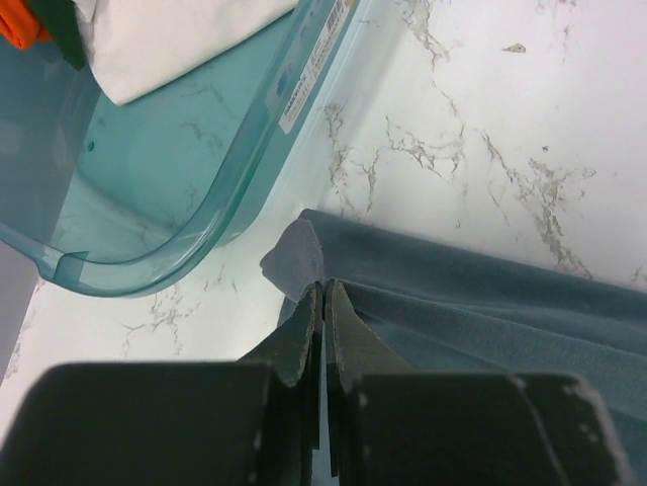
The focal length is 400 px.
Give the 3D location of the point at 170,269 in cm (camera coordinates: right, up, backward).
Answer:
(-7.2, -1.1, -17.9)

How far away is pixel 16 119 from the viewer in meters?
0.271

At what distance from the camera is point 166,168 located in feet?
0.936

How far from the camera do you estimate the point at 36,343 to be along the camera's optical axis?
0.304 meters

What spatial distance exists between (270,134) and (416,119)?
9.6cm

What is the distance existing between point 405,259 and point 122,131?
235 millimetres

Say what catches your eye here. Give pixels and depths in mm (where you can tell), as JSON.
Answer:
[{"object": "teal plastic basket", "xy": [202, 203]}, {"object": "white sticker", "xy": [303, 86], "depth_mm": 216}]

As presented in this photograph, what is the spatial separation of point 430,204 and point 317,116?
0.093m

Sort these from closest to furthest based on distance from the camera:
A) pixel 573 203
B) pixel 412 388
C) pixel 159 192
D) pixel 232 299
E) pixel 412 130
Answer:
1. pixel 412 388
2. pixel 573 203
3. pixel 412 130
4. pixel 232 299
5. pixel 159 192

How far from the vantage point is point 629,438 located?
0.585ft

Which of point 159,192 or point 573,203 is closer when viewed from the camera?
point 573,203

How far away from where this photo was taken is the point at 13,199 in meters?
0.264

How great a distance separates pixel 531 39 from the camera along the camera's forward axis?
22.6 centimetres

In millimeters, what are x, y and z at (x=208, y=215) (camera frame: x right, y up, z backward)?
(-54, 13, -177)

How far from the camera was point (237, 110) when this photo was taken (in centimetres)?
27.4

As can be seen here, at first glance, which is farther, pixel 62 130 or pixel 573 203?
pixel 62 130

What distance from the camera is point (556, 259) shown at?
21.0 cm

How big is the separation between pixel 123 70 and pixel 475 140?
253 millimetres
